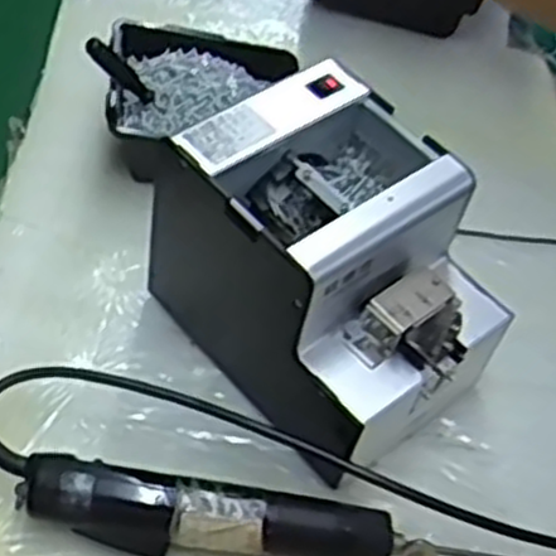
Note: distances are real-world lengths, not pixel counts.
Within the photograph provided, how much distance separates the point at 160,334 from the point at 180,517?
14.9cm

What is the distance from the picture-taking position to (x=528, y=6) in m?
0.755

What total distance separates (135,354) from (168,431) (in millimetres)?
61

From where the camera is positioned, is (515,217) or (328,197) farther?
(515,217)

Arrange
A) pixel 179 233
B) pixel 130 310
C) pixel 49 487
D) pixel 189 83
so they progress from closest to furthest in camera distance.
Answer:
1. pixel 49 487
2. pixel 179 233
3. pixel 130 310
4. pixel 189 83

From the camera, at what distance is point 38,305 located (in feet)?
2.005

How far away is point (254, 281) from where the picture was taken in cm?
51.7

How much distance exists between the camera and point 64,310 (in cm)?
61.5

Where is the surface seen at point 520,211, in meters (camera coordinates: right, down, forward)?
(0.177, -0.048, 0.717)

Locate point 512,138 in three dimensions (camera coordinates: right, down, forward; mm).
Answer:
(185, -110, 779)

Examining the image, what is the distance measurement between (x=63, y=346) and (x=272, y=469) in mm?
154

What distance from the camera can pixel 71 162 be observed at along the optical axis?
2.277 ft

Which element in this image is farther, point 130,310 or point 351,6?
point 351,6

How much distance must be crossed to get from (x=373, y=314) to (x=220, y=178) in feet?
0.369

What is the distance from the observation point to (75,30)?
79.6 centimetres

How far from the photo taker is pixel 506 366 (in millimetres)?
621

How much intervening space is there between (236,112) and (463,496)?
26.0 cm

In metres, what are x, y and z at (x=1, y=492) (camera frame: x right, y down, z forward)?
(-0.156, 0.121, 0.525)

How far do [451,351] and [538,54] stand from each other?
0.427 metres

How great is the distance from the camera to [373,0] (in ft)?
2.716

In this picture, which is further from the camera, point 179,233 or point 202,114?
point 202,114

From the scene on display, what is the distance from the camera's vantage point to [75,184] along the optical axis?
2.248ft

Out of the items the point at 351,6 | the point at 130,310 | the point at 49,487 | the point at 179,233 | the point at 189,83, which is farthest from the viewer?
the point at 351,6
